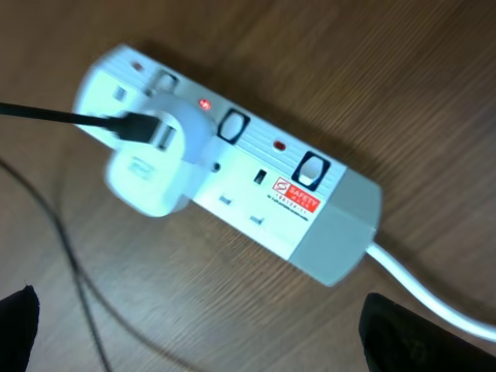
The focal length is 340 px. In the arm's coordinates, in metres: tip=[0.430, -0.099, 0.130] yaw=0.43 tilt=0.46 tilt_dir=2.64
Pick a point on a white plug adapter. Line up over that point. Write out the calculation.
White plug adapter: pixel (155, 172)
Spot straight below the gripper: (254, 230)
Error right in the image: about -0.050 m
Error up in the image: about 0.036 m
Image right, in the arm's axes = (cos(yaw), sin(yaw)) = (cos(0.43), sin(0.43)) = (0.909, 0.417)
Image up, in the arm's axes = (-sin(yaw), cos(yaw)) = (-0.417, 0.909)
Move = error right * image right + error up * image up = -0.050 * (0.909, 0.417) + 0.036 * (-0.417, 0.909) = (-0.060, 0.012) m
New position = tip + move = (0.430, -0.099) + (-0.060, 0.012) = (0.370, -0.087) m
Distance to move = sqrt((-0.060)^2 + 0.012^2) = 0.061 m
Lined up already (within 0.02 m)? 0.061 >= 0.02, so no
